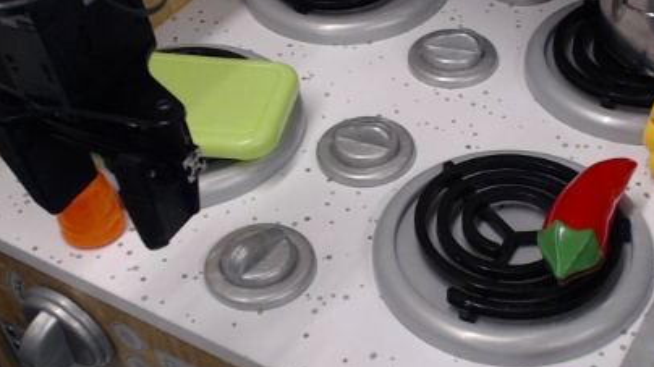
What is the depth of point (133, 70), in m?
0.349
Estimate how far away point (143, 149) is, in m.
0.340
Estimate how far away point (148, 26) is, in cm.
35.8
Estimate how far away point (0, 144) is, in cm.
37.2
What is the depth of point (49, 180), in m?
0.390
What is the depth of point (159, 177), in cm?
34.8
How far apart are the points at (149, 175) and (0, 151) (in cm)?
7.5
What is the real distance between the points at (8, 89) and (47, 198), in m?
0.056
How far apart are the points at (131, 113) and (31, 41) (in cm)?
3.9
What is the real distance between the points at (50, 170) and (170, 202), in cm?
5.6
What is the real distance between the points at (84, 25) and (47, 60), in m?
0.018
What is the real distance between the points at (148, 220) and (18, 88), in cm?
6.4
